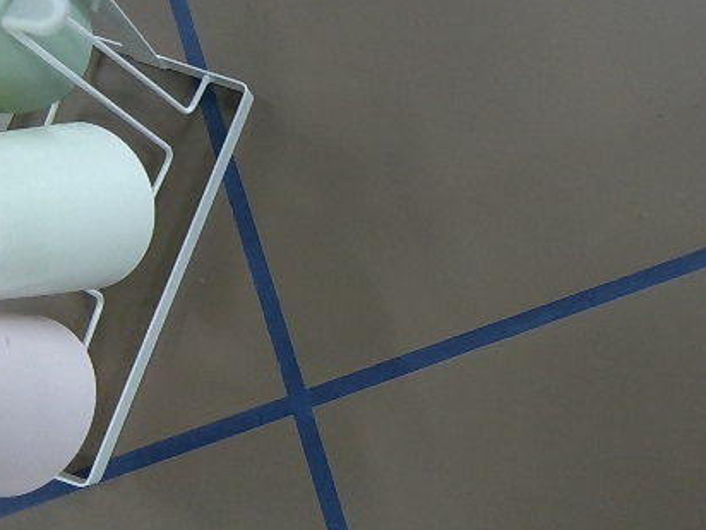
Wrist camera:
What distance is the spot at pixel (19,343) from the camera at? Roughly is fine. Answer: Approximately 32 centimetres.
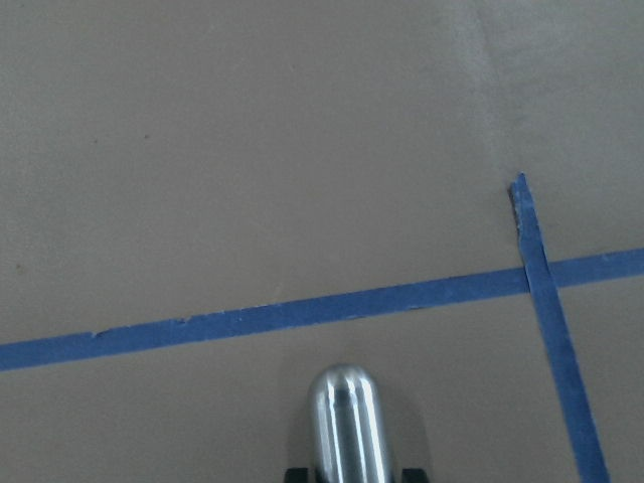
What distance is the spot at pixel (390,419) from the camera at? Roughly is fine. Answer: Approximately 16 centimetres.
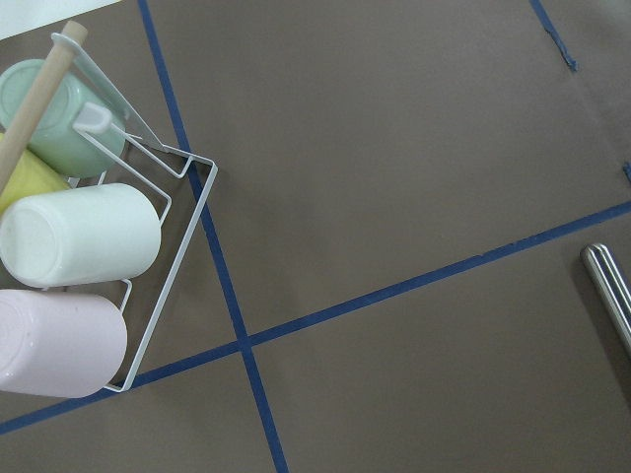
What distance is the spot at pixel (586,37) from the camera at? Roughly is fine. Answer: Approximately 48 centimetres.
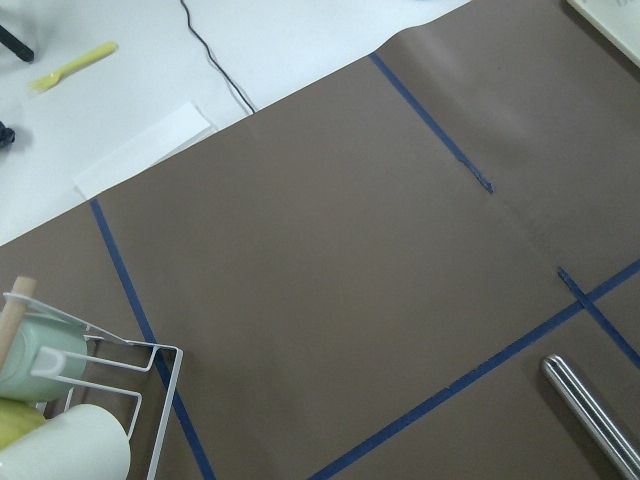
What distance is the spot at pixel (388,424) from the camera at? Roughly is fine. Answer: Approximately 44 centimetres.
